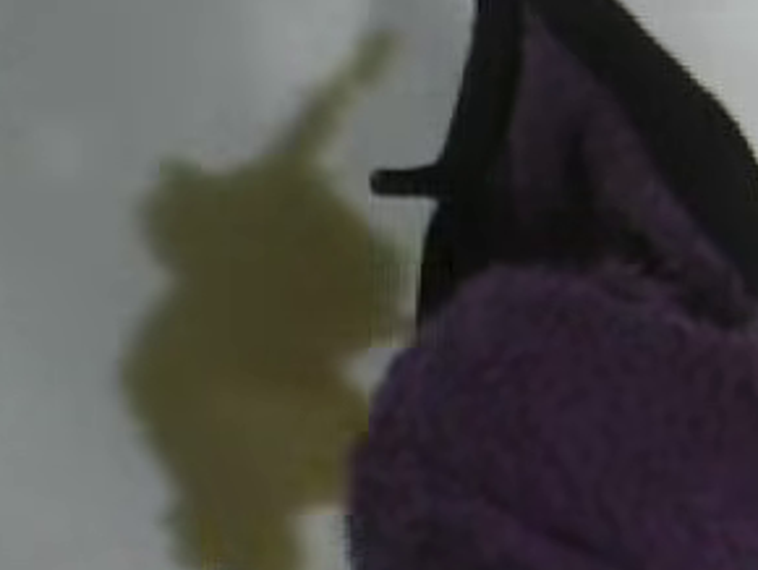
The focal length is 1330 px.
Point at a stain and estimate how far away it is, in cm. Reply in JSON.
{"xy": [252, 383], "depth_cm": 21.1}
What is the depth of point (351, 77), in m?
0.203
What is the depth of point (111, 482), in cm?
21.6
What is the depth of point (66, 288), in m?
0.213
